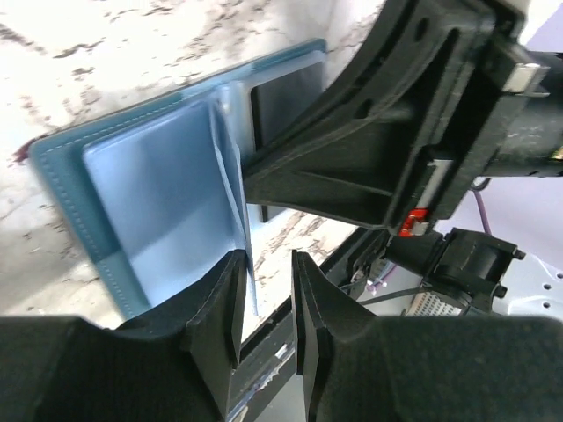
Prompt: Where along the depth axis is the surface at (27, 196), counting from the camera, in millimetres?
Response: 116 millimetres

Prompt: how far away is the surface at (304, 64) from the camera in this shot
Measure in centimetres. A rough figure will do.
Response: 18 centimetres

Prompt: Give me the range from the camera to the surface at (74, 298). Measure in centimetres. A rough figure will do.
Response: 15 centimetres

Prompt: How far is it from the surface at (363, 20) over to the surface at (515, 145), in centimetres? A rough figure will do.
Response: 14 centimetres

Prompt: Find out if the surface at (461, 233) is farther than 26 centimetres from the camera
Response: Yes

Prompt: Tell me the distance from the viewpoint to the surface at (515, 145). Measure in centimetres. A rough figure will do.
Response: 14 centimetres

